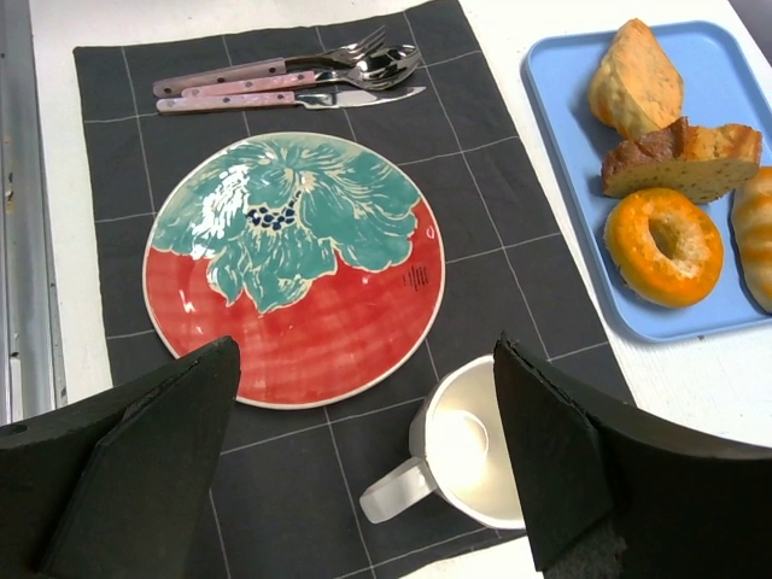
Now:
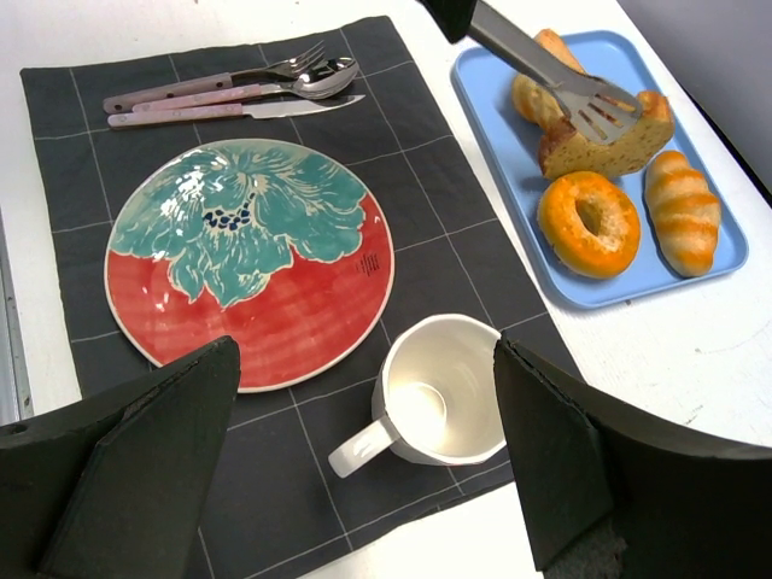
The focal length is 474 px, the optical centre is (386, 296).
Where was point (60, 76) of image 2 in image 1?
[112, 56]
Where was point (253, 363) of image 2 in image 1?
[288, 377]
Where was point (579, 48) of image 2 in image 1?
[670, 42]
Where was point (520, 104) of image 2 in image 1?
[597, 106]
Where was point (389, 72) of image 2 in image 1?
[453, 63]
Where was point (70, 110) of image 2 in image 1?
[120, 92]
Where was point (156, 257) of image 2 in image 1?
[196, 255]
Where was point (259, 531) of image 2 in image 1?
[283, 553]
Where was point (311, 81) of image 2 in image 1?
[369, 70]
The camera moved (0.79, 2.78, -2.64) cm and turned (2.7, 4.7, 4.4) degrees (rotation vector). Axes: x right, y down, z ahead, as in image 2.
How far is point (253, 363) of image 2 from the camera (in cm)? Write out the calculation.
Same point in image 1: (288, 377)
Lens distortion: small
Corrected for the turn = (288, 377) rotated by (-2.7, -4.7, -4.4) degrees = (253, 411)
Disparity in y = 411 - 363 = 48 px
Pixels from centre = 411 - 296 = 115 px
Depth = (focal length * move down - pixels from centre * move ahead) / disparity = (474 * 2.78 - 115 * (-2.64)) / 48 = (1317.72 - (-303.6)) / 48 = 1621.32 / 48 = 33.8 cm
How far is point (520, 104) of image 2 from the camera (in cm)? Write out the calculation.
Same point in image 1: (597, 106)
Lens distortion: small
Corrected for the turn = (597, 106) rotated by (-2.7, -4.7, -4.4) degrees = (535, 123)
Disparity in y = 123 - 104 = 19 px
Pixels from centre = 123 - 296 = -173 px
Depth = (focal length * move down - pixels from centre * move ahead) / disparity = (474 * 2.78 - (-173) * (-2.64)) / 19 = (1317.72 - 456.72) / 19 = 861 / 19 = 45.3 cm
